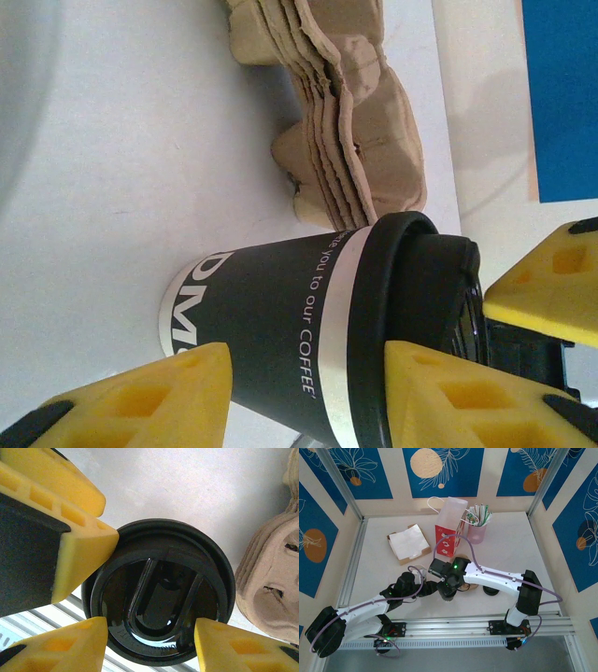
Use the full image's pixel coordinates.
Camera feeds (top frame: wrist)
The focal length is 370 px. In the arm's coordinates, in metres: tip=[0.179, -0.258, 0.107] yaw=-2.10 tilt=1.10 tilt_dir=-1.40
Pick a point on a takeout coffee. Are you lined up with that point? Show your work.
Takeout coffee: at (270, 327)
Where the gripper would land if lowered straight down: (110, 334)
Offset right in the image ≈ 0.014 m
Offset up in the image ≈ 0.006 m
Image right, in the arm's axes = (cos(yaw), sin(yaw)) = (cos(-2.10), sin(-2.10)) = (-0.505, -0.863)
Image up, in the arm's axes = (-sin(yaw), cos(yaw)) = (0.863, -0.505)
Move = offset right × image right + offset up × image up = 0.014 × (-0.505, -0.863) + 0.006 × (0.863, -0.505) = (-0.002, -0.015) m
New position = tip + move = (0.179, -0.258) + (-0.002, -0.015) = (0.177, -0.273) m
Distance to move = √((-0.002)² + (-0.015)²) = 0.015 m
Lined up (within 0.02 m)? 0.015 < 0.02, so yes
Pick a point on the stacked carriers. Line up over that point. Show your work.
Stacked carriers: at (361, 130)
Where the gripper would land if lowered straight down: (110, 334)
Offset right in the image ≈ 0.151 m
Offset up in the image ≈ 0.128 m
Image right, in the arm's axes = (cos(yaw), sin(yaw)) = (cos(-2.10), sin(-2.10)) = (-0.505, -0.863)
Image up, in the arm's axes = (-sin(yaw), cos(yaw)) = (0.863, -0.505)
Move = offset right × image right + offset up × image up = 0.151 × (-0.505, -0.863) + 0.128 × (0.863, -0.505) = (0.034, -0.195) m
New position = tip + move = (0.179, -0.258) + (0.034, -0.195) = (0.213, -0.453) m
Distance to move = √(0.034² + (-0.195)²) = 0.198 m
Lined up before moving (within 0.02 m)? 0.198 ≥ 0.02, so no
